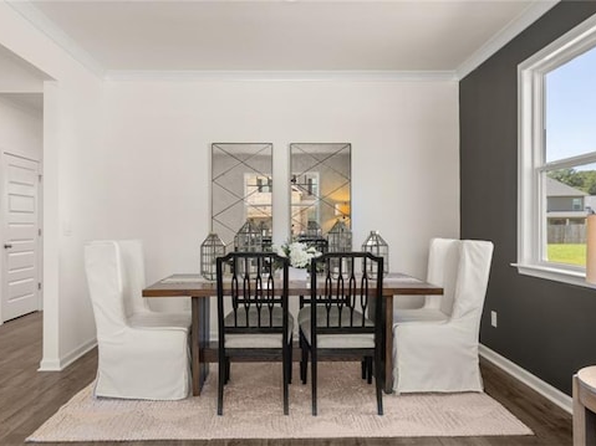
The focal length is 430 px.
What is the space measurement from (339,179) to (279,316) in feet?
6.16

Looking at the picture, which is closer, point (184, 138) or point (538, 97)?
point (538, 97)

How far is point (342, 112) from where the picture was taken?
4316 millimetres

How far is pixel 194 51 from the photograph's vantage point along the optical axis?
12.2 ft

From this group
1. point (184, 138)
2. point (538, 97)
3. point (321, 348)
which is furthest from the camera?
point (184, 138)

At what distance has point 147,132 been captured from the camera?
4.22 meters

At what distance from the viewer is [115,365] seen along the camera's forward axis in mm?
2749

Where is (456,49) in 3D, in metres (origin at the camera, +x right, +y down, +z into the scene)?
(1.37, -1.51, 3.78)

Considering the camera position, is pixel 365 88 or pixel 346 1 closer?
pixel 346 1

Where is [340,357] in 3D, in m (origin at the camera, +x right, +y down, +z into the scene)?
(0.26, 0.84, 2.69)

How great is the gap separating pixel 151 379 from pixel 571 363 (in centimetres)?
260

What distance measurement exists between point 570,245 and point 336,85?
2.52 m

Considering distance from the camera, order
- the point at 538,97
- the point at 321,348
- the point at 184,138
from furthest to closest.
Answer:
the point at 184,138
the point at 538,97
the point at 321,348

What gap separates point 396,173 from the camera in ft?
14.3

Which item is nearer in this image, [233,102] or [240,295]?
[240,295]

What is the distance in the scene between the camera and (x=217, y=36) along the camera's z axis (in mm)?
3429

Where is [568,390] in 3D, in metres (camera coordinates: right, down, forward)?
(1.64, 1.02, 2.68)

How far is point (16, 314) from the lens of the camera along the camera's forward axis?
16.7 ft

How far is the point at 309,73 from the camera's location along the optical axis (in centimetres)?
424

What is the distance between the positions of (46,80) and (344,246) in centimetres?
294

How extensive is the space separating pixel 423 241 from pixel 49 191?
11.3 ft

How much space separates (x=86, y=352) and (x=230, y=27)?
3.05 meters

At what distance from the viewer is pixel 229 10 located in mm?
3019
